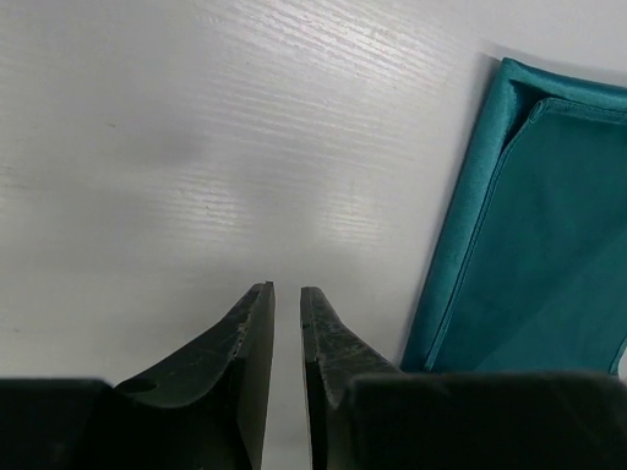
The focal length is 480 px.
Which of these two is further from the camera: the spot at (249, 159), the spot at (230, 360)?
The spot at (249, 159).
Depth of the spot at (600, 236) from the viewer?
32.8 cm.
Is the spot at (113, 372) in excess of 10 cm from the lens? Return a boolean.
True
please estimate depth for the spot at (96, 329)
20.2 cm.
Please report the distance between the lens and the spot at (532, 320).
33.5 cm.
